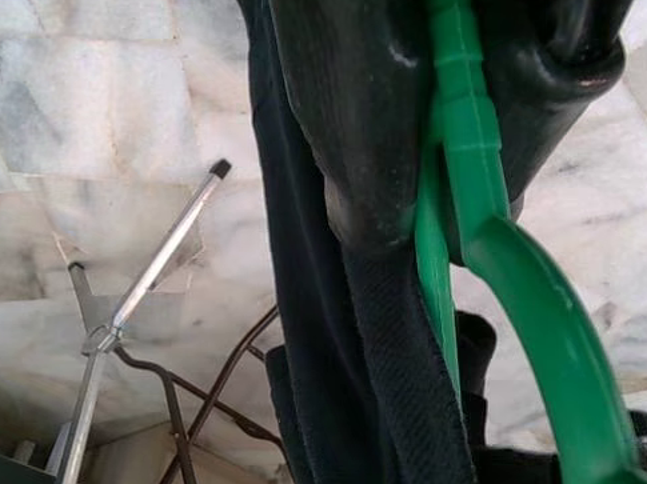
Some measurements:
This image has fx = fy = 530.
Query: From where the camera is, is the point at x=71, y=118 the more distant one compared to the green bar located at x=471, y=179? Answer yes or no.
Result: Yes.
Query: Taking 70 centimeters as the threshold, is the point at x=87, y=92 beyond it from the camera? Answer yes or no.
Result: Yes.
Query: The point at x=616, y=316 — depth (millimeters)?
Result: 1258 millimeters from the camera.
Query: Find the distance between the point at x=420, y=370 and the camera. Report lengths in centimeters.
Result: The point at x=420, y=370 sits about 7.2 centimeters away.
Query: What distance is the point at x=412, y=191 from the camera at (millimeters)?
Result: Roughly 68 millimeters from the viewpoint.
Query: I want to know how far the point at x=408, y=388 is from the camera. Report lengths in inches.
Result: Estimated at 2.8 inches.
